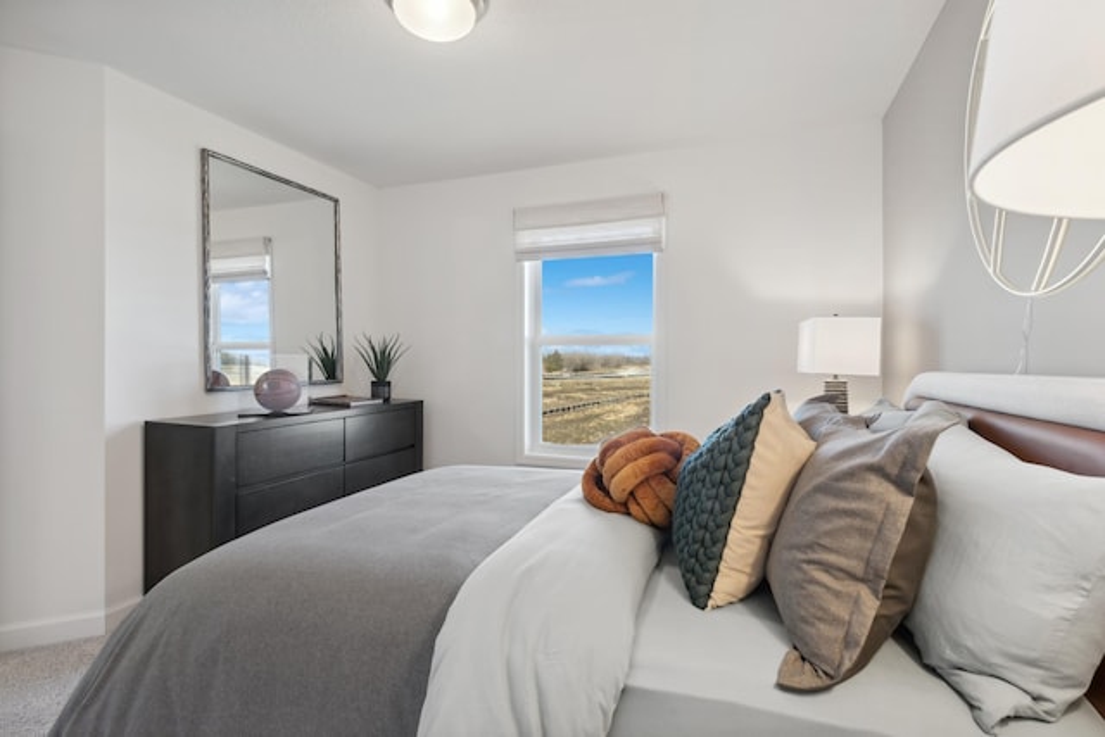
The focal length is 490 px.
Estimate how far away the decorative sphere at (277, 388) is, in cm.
261.1
